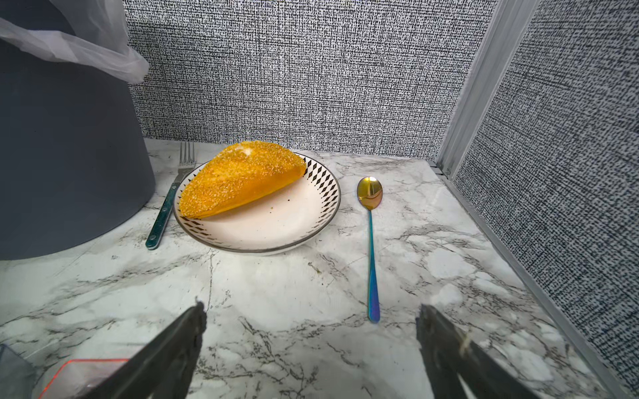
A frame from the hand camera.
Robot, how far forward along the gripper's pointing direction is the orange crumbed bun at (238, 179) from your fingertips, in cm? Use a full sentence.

Looking down the gripper's axis, the fingertips are behind the orange crumbed bun at (238, 179) by 16.5cm.

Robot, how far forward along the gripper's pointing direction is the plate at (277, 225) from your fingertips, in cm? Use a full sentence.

Looking down the gripper's axis, the fingertips are behind the plate at (277, 225) by 17.7cm.

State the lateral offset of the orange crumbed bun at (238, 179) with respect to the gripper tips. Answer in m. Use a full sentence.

Lining my fingers up with the orange crumbed bun at (238, 179) takes a sideways move of 0.083m left.

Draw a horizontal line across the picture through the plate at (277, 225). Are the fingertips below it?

Yes.

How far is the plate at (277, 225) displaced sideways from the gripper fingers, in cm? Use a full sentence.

To be in line with the plate at (277, 225), the fingertips should slide 4.6cm left.

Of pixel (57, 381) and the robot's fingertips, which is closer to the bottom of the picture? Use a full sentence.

Pixel (57, 381) is closer to the bottom edge than the robot's fingertips.

